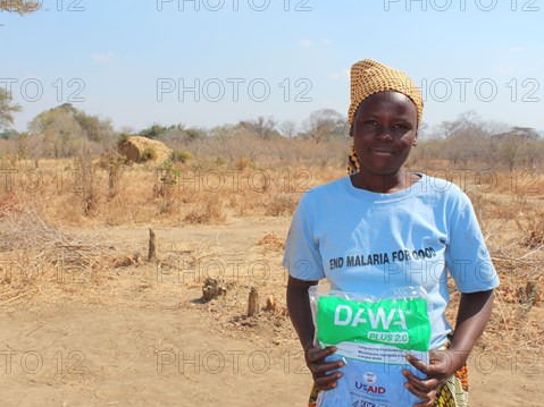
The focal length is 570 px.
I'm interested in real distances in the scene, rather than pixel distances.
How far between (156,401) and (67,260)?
123 inches

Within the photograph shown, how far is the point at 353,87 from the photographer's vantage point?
1.56 metres

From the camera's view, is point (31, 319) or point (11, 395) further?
point (31, 319)

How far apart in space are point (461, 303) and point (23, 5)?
1805cm

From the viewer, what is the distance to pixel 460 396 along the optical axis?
4.81ft

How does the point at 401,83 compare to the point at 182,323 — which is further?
the point at 182,323

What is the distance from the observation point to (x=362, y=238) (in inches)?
55.5

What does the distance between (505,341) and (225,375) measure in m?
2.13

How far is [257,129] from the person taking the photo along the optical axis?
3629 cm

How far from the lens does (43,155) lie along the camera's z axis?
17257 mm

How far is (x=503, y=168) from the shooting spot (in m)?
19.3

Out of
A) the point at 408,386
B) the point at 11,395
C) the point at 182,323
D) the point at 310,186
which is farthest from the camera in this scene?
the point at 310,186

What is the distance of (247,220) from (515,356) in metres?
6.51

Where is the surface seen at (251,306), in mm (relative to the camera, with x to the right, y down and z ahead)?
(-169, 852, 4713)

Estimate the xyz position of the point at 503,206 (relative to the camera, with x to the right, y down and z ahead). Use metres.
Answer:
(4.03, 0.06, 10.00)

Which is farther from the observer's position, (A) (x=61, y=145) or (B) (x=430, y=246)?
(A) (x=61, y=145)

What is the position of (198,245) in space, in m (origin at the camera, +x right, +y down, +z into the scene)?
(-0.98, 0.56, 7.60)

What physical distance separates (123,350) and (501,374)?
8.74 ft

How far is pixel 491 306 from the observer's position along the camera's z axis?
1.51 meters

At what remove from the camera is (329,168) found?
66.1 ft

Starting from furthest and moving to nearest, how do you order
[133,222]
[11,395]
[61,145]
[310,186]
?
[61,145] > [310,186] > [133,222] > [11,395]

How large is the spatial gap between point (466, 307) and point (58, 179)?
1095cm

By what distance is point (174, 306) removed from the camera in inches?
202
